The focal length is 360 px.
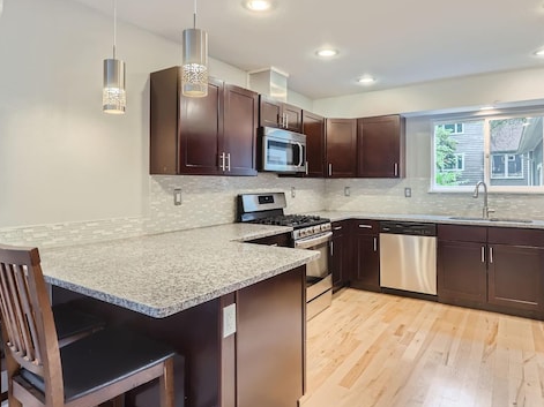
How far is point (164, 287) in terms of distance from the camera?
4.38 feet

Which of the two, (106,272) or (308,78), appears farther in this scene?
(308,78)

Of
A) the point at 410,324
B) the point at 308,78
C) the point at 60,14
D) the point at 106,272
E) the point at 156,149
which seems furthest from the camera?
the point at 308,78

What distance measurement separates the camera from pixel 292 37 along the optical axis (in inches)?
112

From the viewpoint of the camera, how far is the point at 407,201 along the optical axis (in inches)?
179

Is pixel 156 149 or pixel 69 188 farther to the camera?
pixel 156 149

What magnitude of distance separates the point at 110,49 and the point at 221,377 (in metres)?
2.22

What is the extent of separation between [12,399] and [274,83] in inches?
127

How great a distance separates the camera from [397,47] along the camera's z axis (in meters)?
3.06

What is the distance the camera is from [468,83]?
3862 mm

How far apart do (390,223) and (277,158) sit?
5.04ft

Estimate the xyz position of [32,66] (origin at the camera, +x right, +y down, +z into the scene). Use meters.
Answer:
(-1.40, -0.81, 2.08)

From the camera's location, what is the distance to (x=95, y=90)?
236 cm

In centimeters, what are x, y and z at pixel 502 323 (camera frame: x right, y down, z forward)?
(214, 111, 333)

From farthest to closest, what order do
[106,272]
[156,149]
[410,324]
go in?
[410,324] > [156,149] > [106,272]

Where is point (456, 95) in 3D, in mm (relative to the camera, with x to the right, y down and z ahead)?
(2072, -1219, 3931)

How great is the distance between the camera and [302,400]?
219 centimetres

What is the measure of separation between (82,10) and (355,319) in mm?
3291

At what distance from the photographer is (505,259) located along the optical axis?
137 inches

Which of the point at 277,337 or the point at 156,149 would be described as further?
the point at 156,149

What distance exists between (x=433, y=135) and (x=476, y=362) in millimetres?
2726

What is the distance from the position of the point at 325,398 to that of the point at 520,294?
7.87ft

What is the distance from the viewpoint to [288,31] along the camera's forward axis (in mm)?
2729
